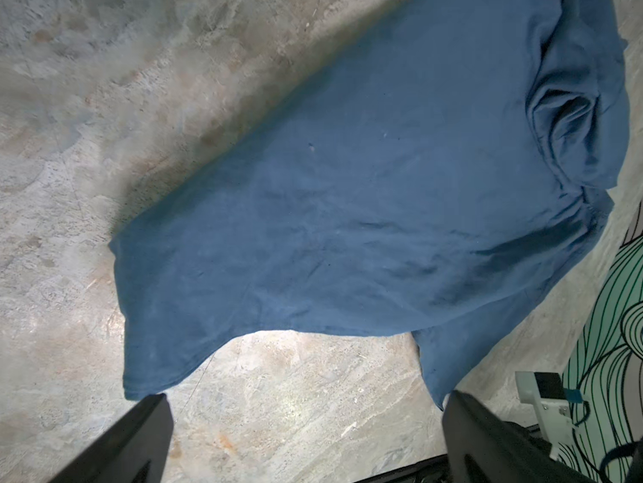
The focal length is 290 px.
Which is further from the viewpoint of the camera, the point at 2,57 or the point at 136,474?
the point at 2,57

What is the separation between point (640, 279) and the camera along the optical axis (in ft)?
1.869

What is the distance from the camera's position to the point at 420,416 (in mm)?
384

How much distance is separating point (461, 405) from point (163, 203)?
0.581ft

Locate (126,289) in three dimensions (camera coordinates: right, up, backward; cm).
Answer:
(-12.0, -2.8, -17.1)

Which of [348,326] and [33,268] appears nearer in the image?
[33,268]

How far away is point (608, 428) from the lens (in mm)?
591

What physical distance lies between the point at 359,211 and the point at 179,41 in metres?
0.159

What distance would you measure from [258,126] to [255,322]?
0.139 m

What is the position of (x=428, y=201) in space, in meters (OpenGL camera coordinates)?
(0.095, 0.033, -0.264)

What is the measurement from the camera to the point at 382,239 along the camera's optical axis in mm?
255

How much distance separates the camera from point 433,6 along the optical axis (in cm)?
21.4

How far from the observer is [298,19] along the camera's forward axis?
0.626 ft

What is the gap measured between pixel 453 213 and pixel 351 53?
0.166 m

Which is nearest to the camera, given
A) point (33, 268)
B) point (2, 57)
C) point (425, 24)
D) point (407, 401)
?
point (2, 57)

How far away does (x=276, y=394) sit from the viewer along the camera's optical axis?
26.8 centimetres

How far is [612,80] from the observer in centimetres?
30.4

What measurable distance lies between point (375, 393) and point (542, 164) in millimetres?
298

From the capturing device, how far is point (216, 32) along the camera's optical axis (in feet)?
0.564

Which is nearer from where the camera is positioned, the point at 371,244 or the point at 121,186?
the point at 121,186

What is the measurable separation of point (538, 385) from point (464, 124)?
329 mm

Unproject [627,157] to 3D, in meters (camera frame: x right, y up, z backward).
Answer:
(0.446, 0.115, -0.447)

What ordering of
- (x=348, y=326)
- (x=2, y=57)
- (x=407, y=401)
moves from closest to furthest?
1. (x=2, y=57)
2. (x=348, y=326)
3. (x=407, y=401)
